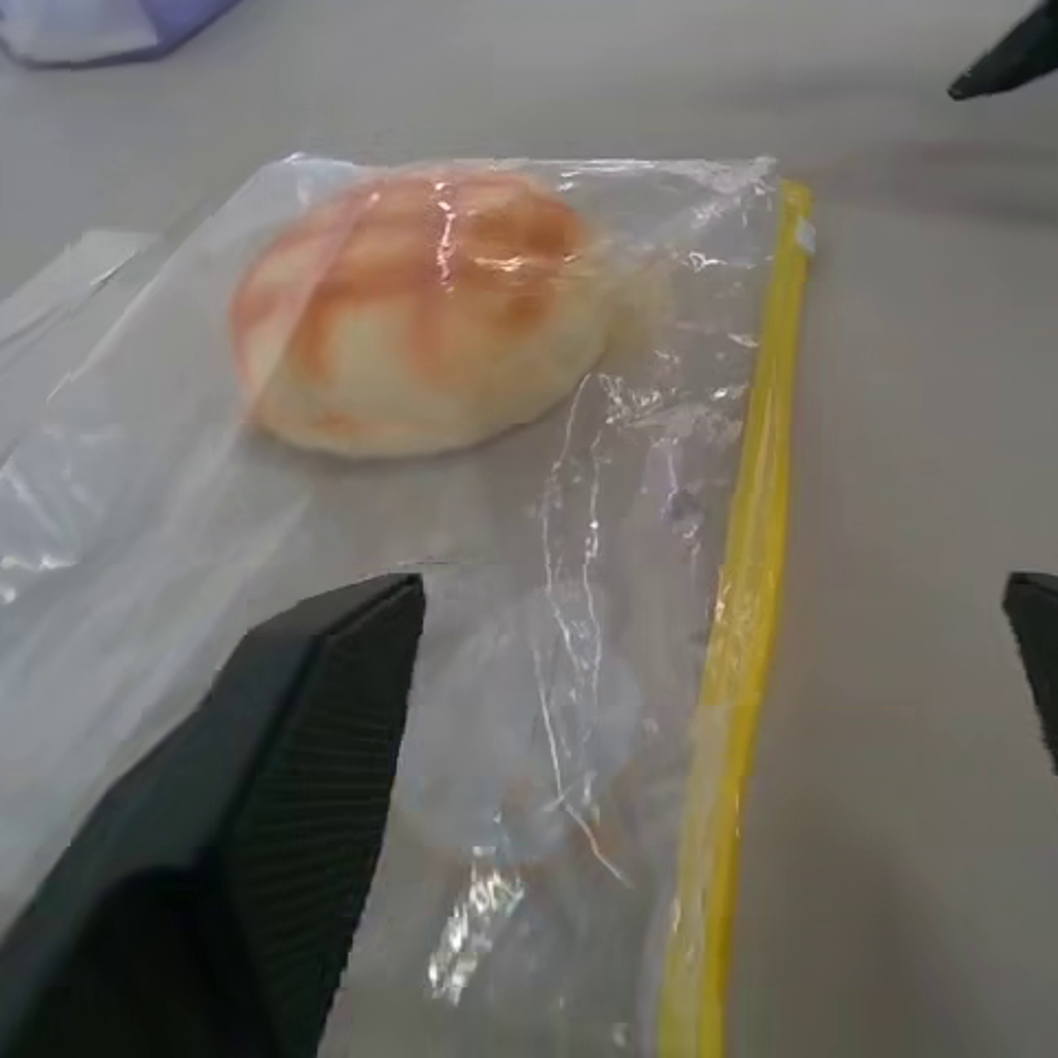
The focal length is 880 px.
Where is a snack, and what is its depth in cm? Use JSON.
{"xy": [430, 307], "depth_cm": 19.4}
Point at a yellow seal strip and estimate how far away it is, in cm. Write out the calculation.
Location: (750, 585)
Endpoints: (715, 618), (774, 626)
Size in the image = sqrt((774 - 715)^2 + (626 - 618)^2) = 60 px
True size ≈ 1.0 cm
Distance = focal length * true size / size in the image = 880 * 1.0 / 60 = 14.7 cm
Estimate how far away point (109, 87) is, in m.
0.406
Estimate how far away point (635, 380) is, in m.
0.203
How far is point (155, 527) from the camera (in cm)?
19.0
